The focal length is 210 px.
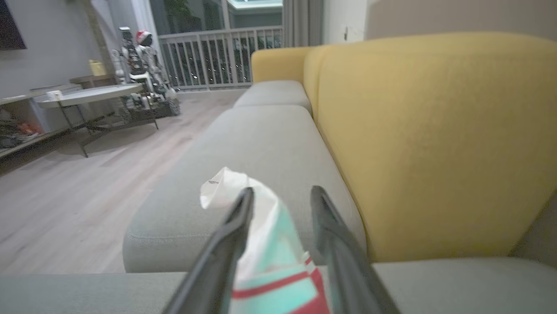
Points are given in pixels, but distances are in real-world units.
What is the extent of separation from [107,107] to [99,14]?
117.4cm

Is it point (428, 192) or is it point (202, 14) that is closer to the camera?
point (428, 192)

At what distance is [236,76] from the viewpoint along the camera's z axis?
142.99 inches

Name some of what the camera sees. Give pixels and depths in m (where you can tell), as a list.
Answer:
- grey seat cushion (261,143): 0.762 m
- yellow backrest (435,131)

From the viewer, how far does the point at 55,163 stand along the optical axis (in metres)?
1.67

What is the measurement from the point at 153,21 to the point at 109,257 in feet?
12.43

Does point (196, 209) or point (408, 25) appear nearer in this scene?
point (196, 209)

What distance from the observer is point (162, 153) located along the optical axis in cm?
169.7

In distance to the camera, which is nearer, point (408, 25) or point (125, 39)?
point (408, 25)

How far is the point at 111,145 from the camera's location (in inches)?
76.83

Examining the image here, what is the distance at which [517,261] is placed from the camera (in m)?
0.31

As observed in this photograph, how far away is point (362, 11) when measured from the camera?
1.45 meters

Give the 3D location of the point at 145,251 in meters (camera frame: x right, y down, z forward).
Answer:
(-0.279, 0.163, 0.445)

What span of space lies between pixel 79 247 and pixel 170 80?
359.2 cm

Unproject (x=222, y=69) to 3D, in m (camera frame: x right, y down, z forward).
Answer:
(-0.953, -1.756, 3.597)

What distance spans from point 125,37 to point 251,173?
2.68m

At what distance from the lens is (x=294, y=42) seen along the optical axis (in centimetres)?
313.4

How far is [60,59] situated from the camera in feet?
7.41
